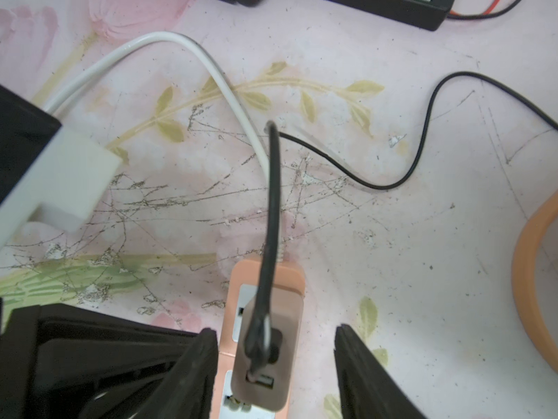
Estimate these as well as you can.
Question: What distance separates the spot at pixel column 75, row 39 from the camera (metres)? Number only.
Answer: 0.220

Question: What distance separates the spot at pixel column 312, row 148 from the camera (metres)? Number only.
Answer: 0.183

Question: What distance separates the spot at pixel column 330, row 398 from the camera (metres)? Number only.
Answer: 0.170

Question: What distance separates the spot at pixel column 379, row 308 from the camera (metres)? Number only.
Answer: 0.173

